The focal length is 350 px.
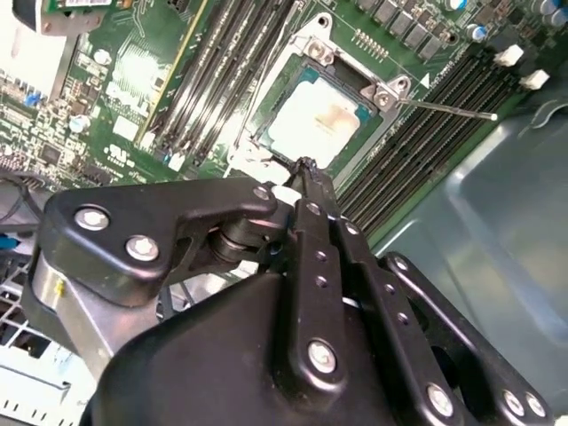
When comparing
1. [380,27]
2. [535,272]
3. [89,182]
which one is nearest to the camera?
[535,272]

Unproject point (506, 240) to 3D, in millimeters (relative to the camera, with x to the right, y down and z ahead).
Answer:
(108, 15, 168)

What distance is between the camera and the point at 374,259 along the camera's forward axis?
12.0 centimetres

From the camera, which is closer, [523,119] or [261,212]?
[261,212]

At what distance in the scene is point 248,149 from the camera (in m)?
0.217

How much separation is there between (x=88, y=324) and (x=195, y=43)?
0.501 feet

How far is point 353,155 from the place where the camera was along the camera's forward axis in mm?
221

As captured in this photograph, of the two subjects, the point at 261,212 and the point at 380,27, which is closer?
the point at 261,212

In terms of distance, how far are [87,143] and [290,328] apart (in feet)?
0.700

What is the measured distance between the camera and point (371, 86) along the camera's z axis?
7.81 inches

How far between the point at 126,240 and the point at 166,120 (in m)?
0.156

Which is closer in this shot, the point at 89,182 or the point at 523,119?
the point at 523,119

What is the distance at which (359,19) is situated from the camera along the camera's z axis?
0.599ft

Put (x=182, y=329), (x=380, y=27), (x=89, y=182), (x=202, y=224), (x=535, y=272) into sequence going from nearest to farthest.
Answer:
(x=182, y=329), (x=202, y=224), (x=535, y=272), (x=380, y=27), (x=89, y=182)

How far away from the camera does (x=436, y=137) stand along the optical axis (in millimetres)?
212

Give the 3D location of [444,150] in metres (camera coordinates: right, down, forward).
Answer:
(0.100, -0.037, 0.217)

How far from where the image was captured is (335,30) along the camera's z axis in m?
0.186

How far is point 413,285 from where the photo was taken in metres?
0.114

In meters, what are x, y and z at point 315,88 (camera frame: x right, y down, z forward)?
(0.018, -0.068, 0.195)

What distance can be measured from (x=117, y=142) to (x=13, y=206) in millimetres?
97

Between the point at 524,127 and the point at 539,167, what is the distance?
0.115ft

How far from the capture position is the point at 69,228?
6.7 cm

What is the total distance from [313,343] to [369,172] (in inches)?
6.87
